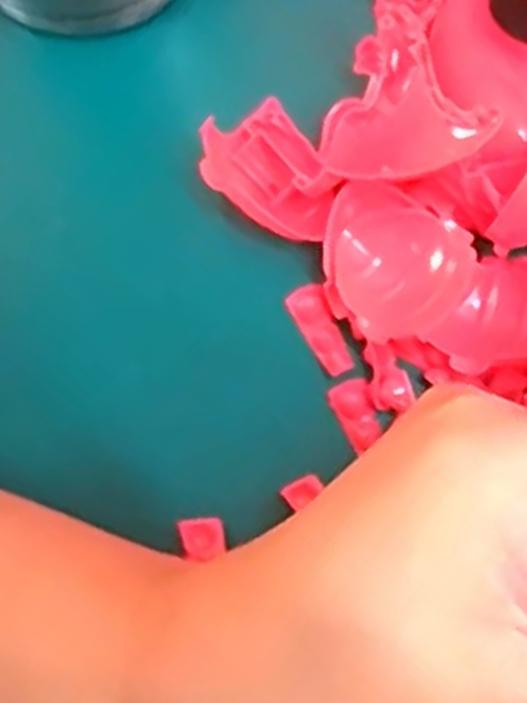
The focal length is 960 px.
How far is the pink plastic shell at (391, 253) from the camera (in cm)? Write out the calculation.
Edges: (382, 183), (382, 343)
True span ≈ 4.7 cm
Span in pixels = 343 - 183 = 160 px
Distance from the camera = focal length · true span / span in pixels = 960 · 4.7 / 160 = 28.2 cm
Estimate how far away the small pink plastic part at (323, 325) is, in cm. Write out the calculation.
Edges: (300, 287), (337, 377)
True span ≈ 2.9 cm
Span in pixels = √((337 - 300)² + (377 - 287)²) = 97 px
Distance from the camera = focal length · true span / span in pixels = 960 · 2.9 / 97 = 28.7 cm
